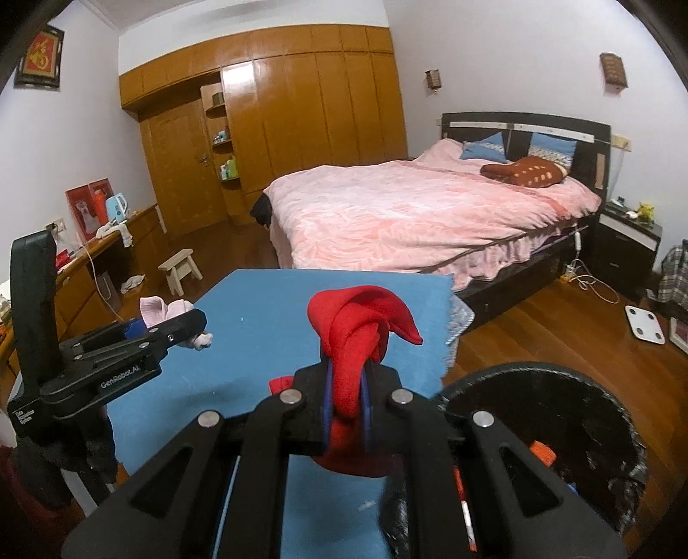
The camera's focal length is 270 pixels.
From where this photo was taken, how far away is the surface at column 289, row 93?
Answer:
2.48 m
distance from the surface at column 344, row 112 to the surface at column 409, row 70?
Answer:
1.08 m
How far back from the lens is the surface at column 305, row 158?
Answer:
2.95 m
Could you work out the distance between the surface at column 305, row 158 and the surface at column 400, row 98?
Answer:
1.60 m
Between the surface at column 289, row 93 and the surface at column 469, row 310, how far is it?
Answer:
3.12 m
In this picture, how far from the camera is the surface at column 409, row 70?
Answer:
2.52 m
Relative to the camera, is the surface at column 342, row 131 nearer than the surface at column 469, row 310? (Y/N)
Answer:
N
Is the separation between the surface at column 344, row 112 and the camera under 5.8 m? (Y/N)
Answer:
Y
